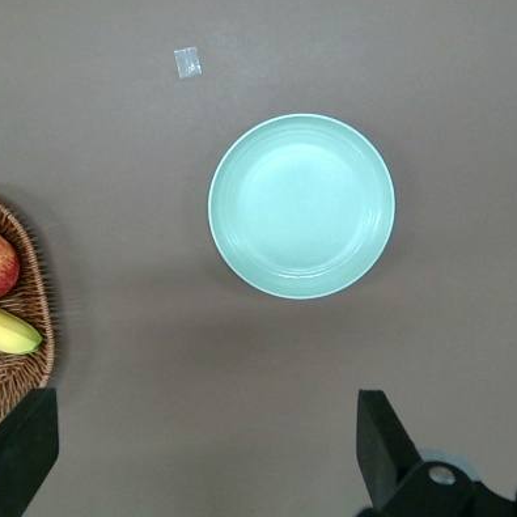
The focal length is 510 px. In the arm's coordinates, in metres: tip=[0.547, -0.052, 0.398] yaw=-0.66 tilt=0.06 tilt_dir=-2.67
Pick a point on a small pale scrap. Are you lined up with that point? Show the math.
Small pale scrap: at (187, 62)
Spot straight below the gripper: (241, 213)
Error right in the picture ~ -0.055 m
Error up in the picture ~ 0.164 m
Picture right, in the arm's axes = (cos(yaw), sin(yaw)) = (cos(-0.66), sin(-0.66)) = (0.790, -0.613)
Picture up, in the arm's axes = (-sin(yaw), cos(yaw)) = (0.613, 0.790)
Move = error right * picture right + error up * picture up = -0.055 * (0.790, -0.613) + 0.164 * (0.613, 0.790) = (0.057, 0.163) m
Target = tip + move = (0.547, -0.052) + (0.057, 0.163) = (0.604, 0.111) m
Length of the move = sqrt(0.057**2 + 0.163**2) = 0.173 m
Lined up (within 0.02 m)? 0.173 >= 0.02, so no
